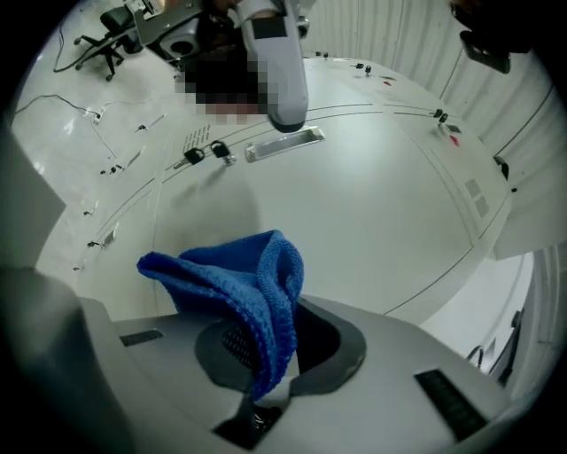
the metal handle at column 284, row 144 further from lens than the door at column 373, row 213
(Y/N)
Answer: Y
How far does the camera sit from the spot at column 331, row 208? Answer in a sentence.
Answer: It's roughly 12.4 cm from the lens.
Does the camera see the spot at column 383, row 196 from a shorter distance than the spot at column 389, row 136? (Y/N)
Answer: Y
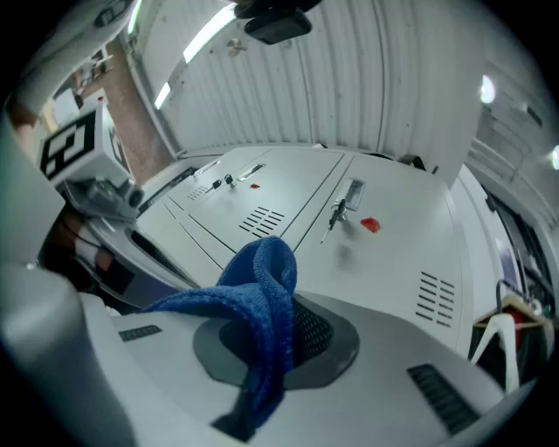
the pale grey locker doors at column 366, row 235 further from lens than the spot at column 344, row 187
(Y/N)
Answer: N
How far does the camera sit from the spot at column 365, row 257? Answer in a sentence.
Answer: It's roughly 15.6 cm from the lens.
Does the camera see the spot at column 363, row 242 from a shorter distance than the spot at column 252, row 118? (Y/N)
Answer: Y
